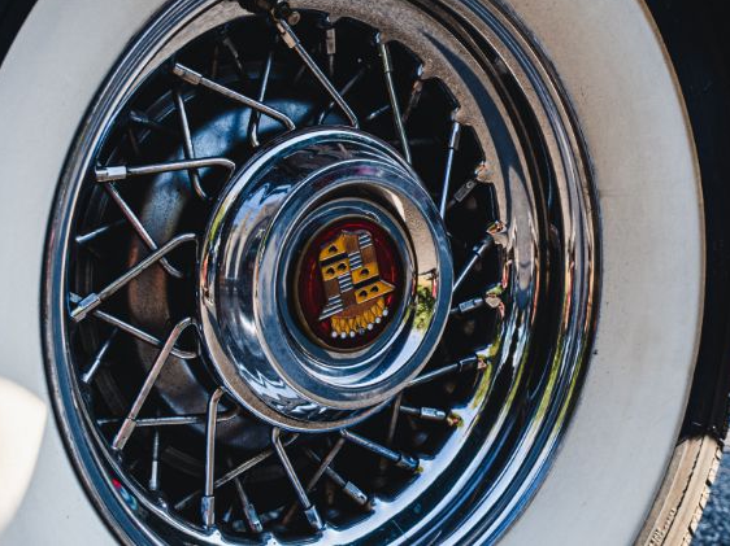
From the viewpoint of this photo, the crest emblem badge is 44 inches away.
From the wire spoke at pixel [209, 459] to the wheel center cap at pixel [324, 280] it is 5 inches.
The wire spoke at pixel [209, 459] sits 43 inches from the camera.
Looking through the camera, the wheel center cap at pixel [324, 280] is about 44 inches away.
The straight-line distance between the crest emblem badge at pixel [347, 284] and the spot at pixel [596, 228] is 7 inches.
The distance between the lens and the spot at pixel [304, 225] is 43 inches.
